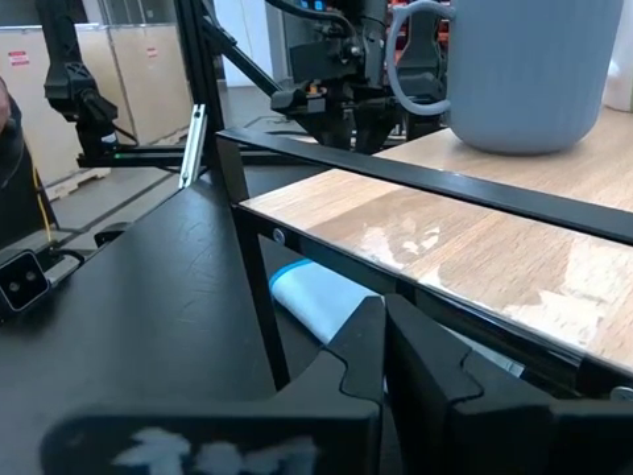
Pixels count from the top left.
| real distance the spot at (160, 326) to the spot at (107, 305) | 7.0 cm |
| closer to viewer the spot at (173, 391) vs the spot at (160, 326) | the spot at (173, 391) |
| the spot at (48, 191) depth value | 283.6 cm |
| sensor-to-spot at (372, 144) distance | 44.3 cm |
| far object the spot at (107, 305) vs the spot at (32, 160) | the spot at (32, 160) |
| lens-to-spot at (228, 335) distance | 34.5 cm |
